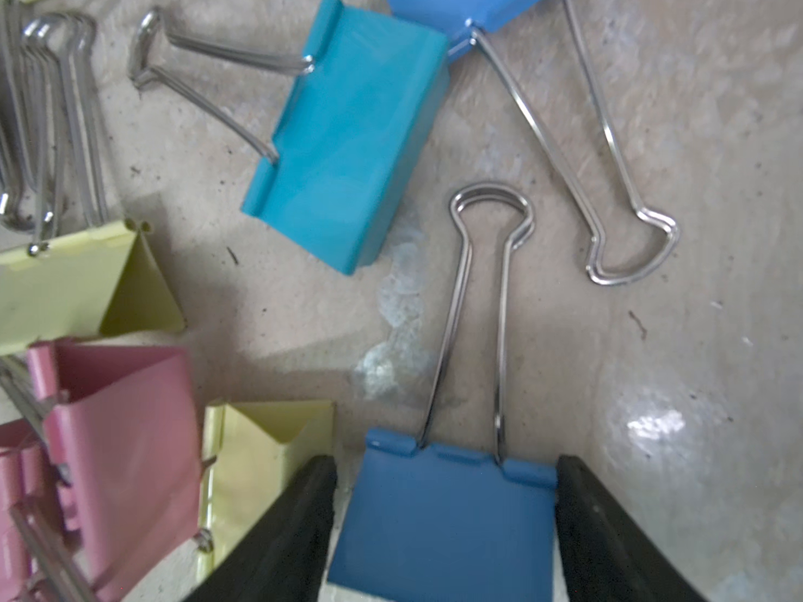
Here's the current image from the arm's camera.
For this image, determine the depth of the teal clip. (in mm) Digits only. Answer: 83
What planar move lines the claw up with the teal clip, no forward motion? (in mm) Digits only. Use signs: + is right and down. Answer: (-23, -77)
